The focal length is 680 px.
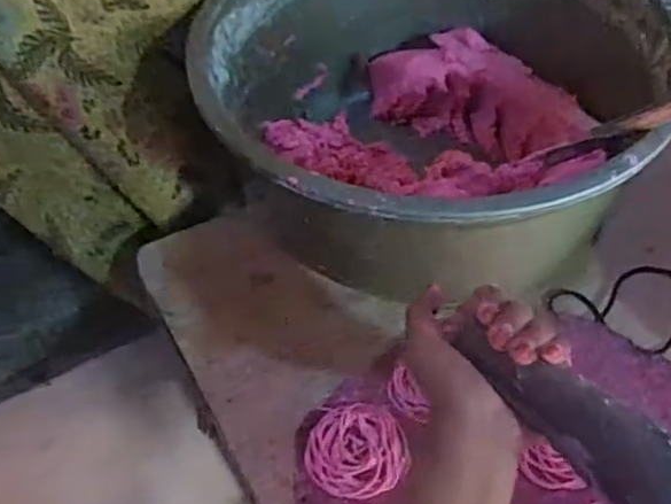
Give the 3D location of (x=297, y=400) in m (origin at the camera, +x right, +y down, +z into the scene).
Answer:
(-0.027, 0.120, 0.547)

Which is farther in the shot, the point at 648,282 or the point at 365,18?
the point at 365,18

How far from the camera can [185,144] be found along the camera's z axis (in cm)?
70.4

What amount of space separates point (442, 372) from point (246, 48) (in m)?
0.417

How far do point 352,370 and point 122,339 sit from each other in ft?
1.143

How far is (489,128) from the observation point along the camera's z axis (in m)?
0.741

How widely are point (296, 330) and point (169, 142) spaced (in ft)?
0.762

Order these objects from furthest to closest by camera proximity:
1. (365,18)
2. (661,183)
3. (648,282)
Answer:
1. (365,18)
2. (661,183)
3. (648,282)

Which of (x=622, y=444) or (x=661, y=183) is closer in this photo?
(x=622, y=444)

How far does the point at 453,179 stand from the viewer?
0.580m

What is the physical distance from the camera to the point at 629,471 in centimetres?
32.9

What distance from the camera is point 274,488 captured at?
50.4 centimetres

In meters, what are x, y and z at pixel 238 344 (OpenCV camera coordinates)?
(-0.078, 0.080, 0.581)

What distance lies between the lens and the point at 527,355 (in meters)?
0.368

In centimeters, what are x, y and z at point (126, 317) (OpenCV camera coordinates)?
(-22.9, 7.7, 80.5)

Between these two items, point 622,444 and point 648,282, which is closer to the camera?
point 622,444

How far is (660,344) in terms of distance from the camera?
55.4 cm

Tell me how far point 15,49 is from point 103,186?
0.158 meters

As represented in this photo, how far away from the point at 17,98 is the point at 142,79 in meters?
0.099

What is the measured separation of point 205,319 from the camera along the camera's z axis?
23.33 inches

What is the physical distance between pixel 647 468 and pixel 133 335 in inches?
24.44

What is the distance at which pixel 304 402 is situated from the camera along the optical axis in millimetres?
546

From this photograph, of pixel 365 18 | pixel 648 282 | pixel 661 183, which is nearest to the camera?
pixel 648 282
